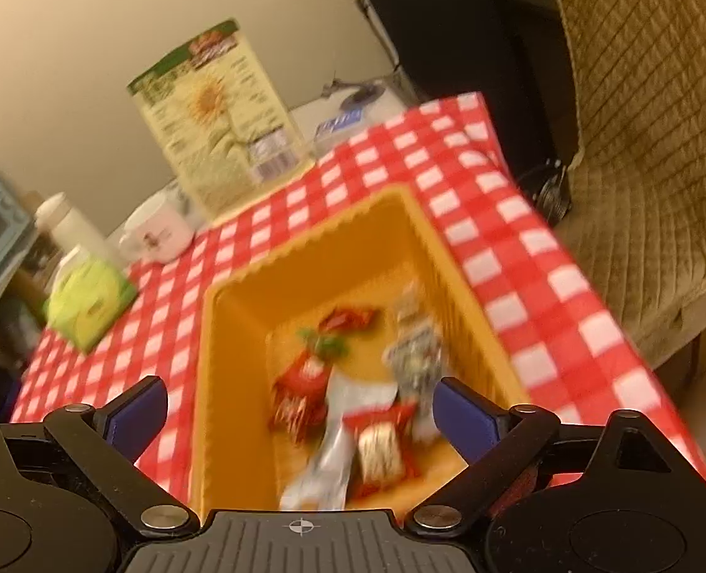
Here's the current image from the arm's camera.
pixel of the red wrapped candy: x=346, y=318
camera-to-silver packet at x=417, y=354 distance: 33.2 centimeters
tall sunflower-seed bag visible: true
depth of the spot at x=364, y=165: 60.4 centimeters
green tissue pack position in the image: x=88, y=301
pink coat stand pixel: not in this picture
